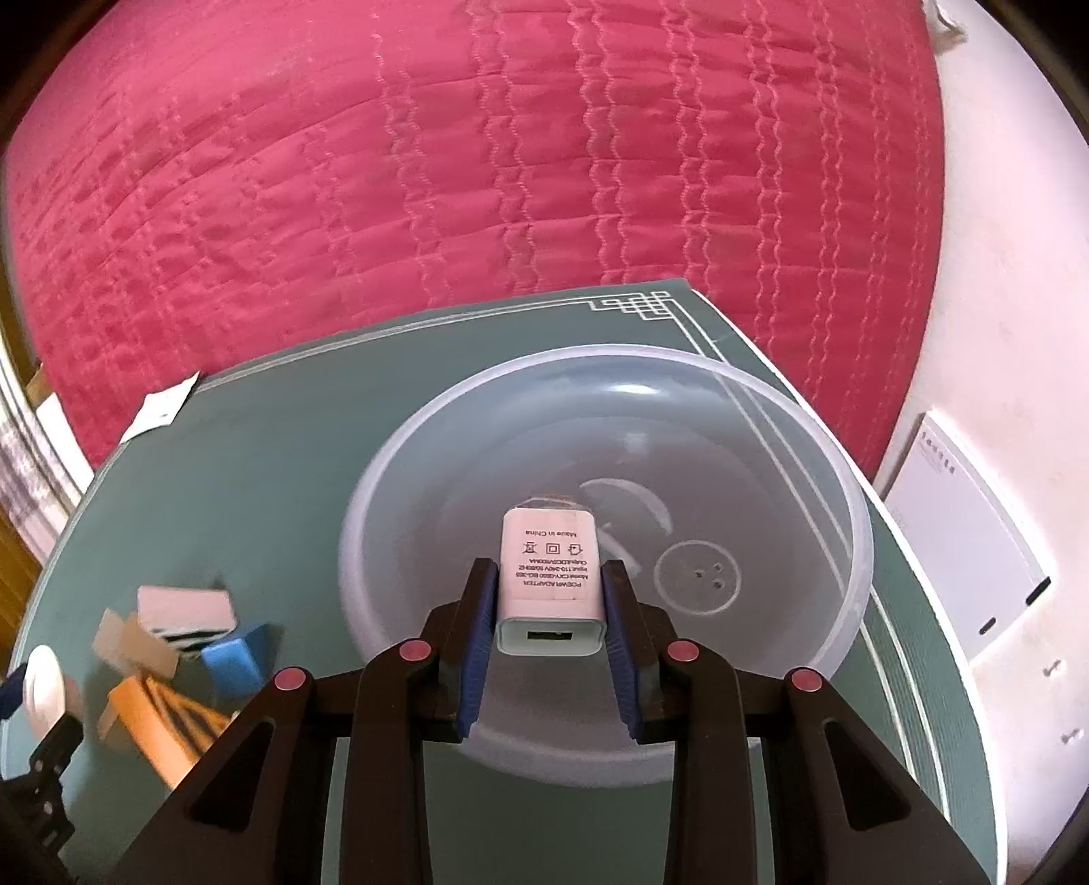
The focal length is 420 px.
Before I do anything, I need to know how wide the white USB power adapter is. 2.7 cm.
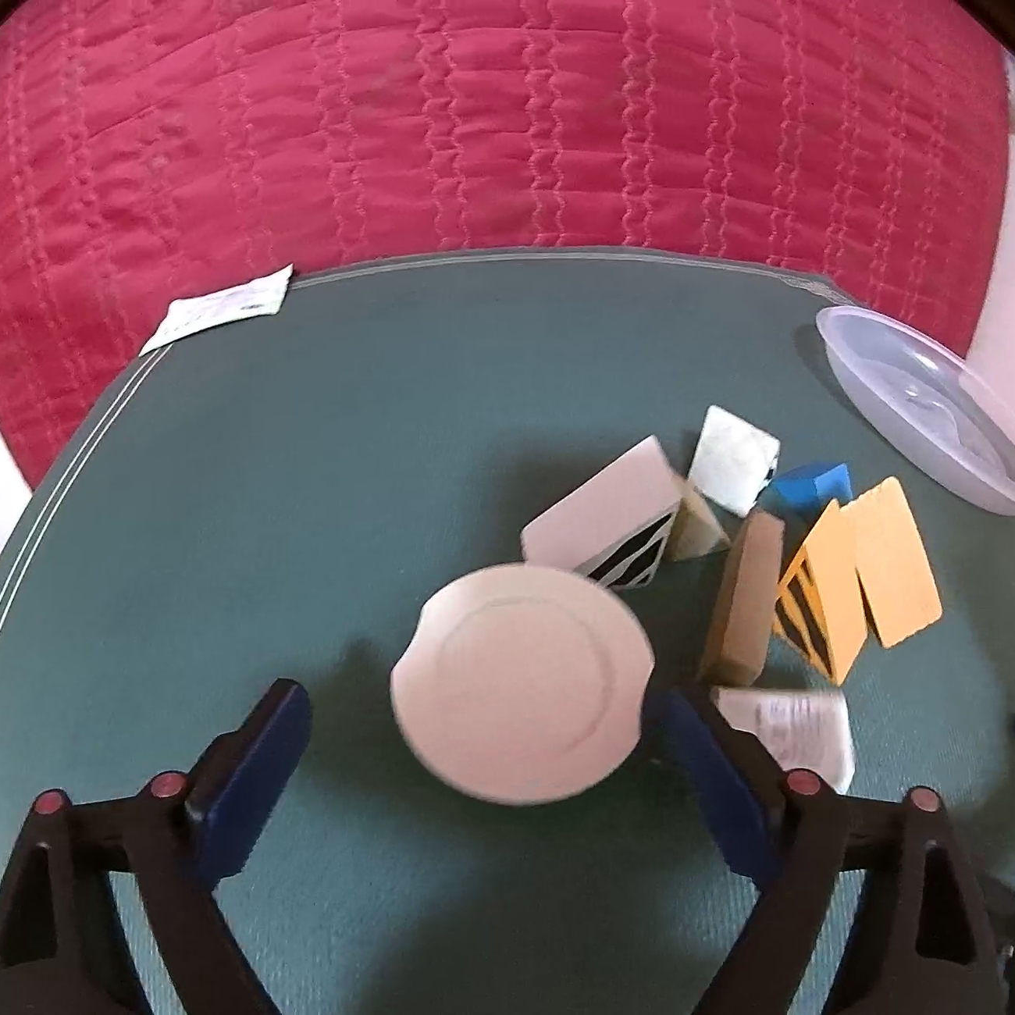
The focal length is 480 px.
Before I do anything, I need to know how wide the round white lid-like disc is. 6.3 cm.
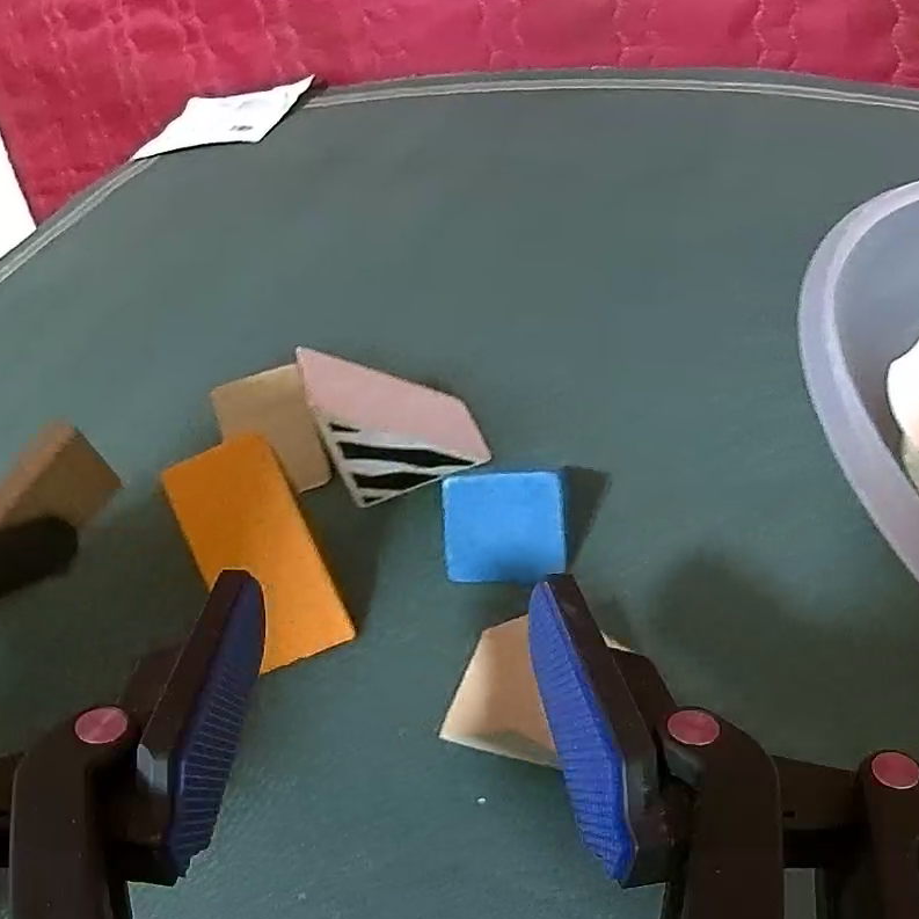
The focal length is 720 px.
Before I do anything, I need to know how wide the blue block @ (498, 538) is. 3.2 cm.
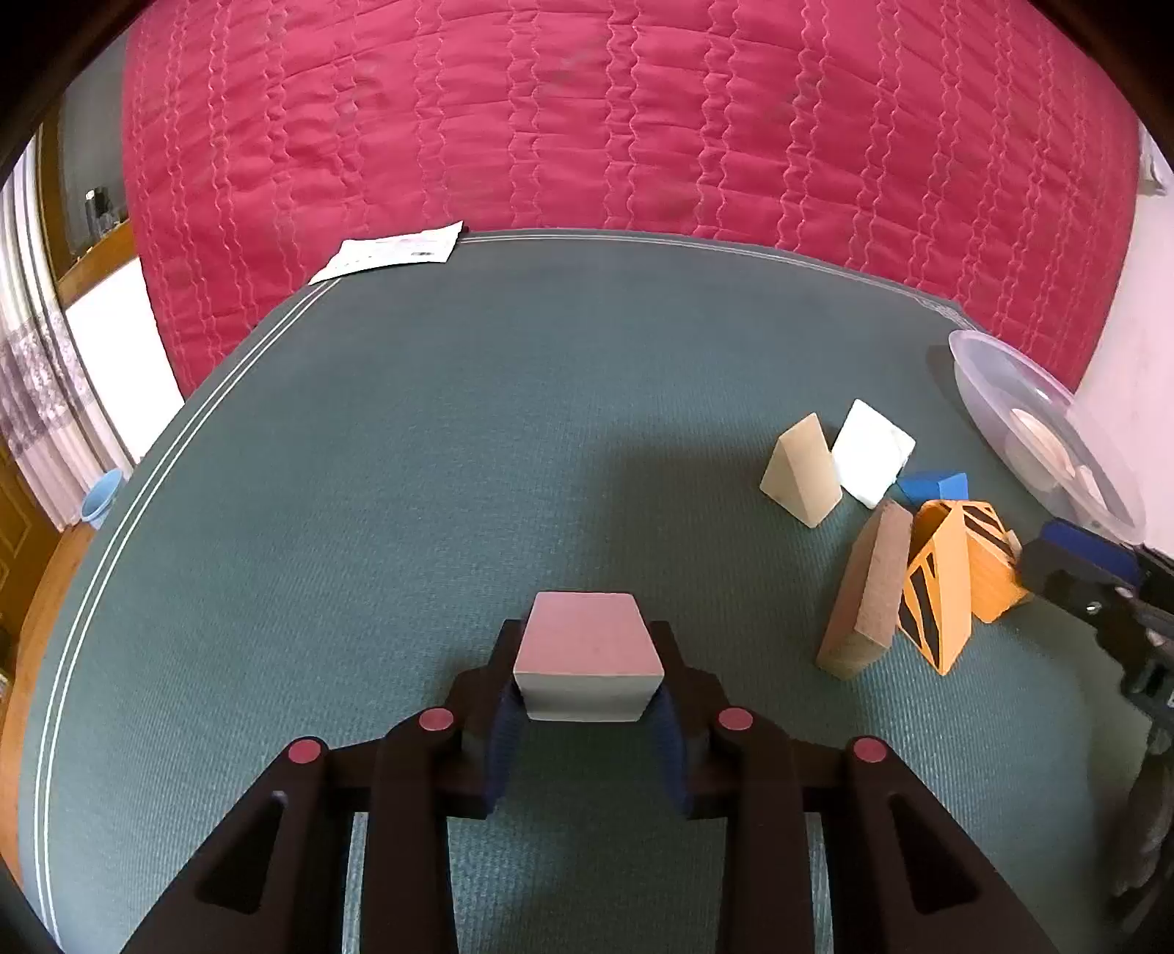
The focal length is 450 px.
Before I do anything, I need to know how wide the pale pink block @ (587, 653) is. 3.1 cm.
